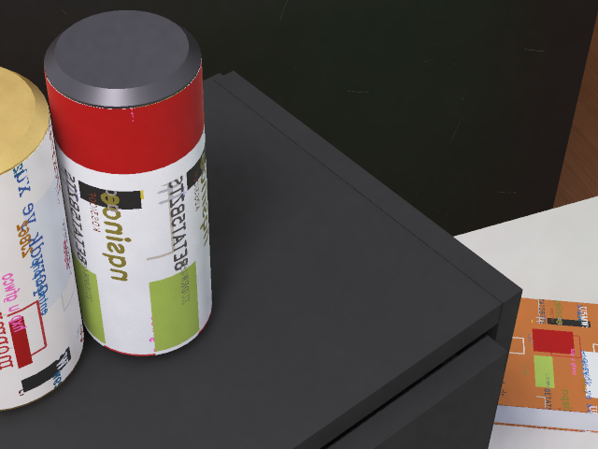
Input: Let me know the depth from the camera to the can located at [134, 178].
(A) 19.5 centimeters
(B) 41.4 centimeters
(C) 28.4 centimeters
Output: B
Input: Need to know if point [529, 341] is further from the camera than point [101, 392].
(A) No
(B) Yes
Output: B
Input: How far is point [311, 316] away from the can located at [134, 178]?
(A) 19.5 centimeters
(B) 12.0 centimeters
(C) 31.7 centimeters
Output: B
